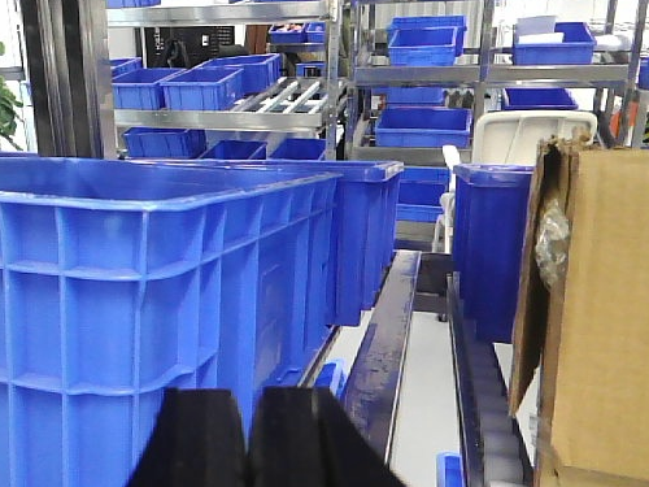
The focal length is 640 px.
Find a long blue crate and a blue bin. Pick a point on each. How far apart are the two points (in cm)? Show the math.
Long blue crate: pixel (21, 301), depth ≈ 27.2 cm
Blue bin: pixel (492, 191), depth ≈ 61.8 cm
Gap across the image ≈ 34.2 cm
Depth gap = 61.8 - 27.2 = 34.6 cm
Straight-line distance = sqrt(gap across the image^2 + depth gap^2) = sqrt(34.2^2 + 34.6^2) = 48.6 cm
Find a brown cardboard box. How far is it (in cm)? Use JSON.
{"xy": [592, 327], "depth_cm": 30.6}
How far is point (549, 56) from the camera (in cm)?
252.8
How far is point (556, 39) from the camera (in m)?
2.545
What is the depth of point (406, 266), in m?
0.890
